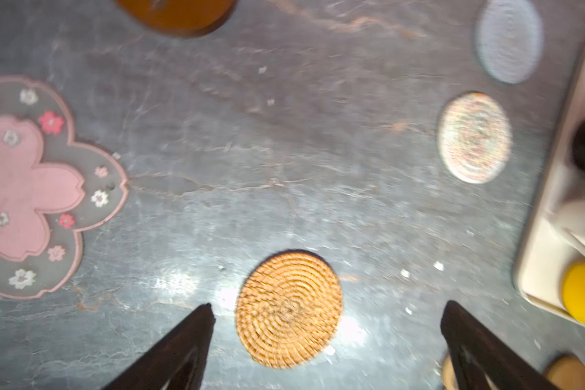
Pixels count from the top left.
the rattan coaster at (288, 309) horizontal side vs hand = left
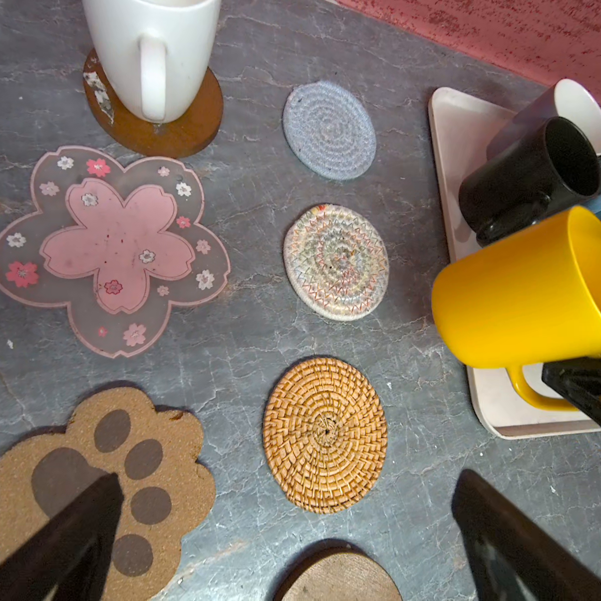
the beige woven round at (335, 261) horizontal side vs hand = right
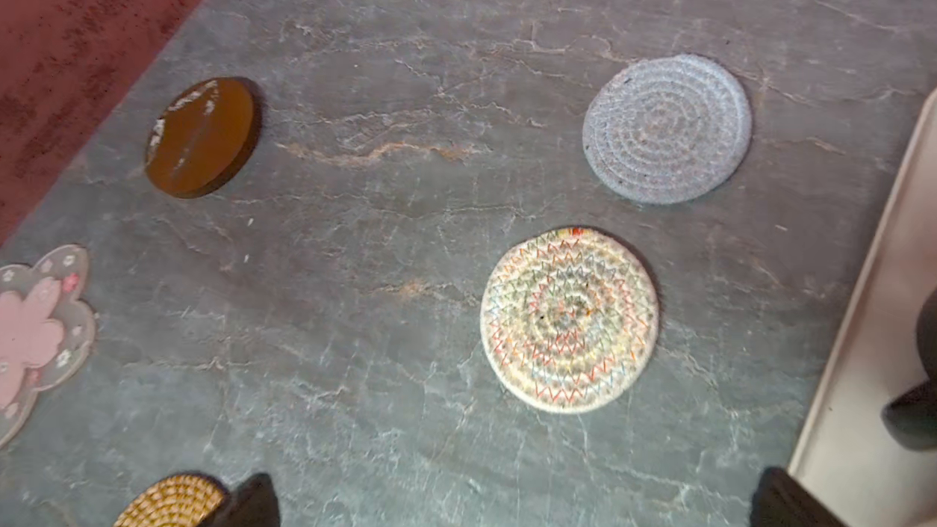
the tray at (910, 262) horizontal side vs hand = right
